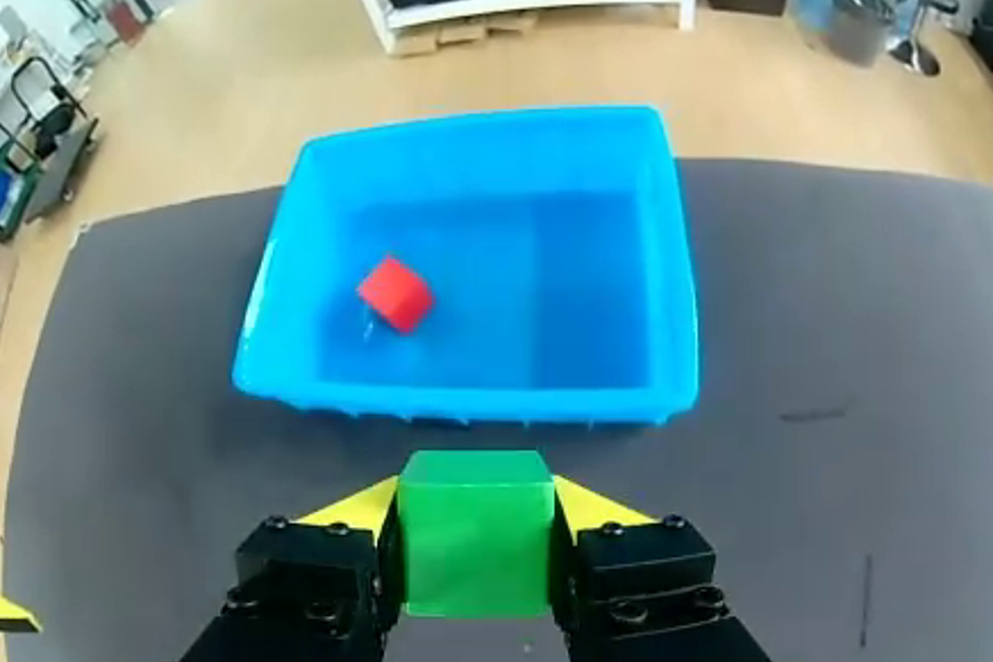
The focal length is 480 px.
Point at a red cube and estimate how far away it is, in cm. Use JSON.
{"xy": [394, 292], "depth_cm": 27.4}
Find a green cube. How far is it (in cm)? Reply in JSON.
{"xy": [478, 533], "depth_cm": 8.9}
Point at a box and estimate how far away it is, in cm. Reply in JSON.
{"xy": [473, 369], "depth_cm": 27.6}
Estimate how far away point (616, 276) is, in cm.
28.3
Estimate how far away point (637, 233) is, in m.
0.291
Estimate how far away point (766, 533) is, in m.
0.207
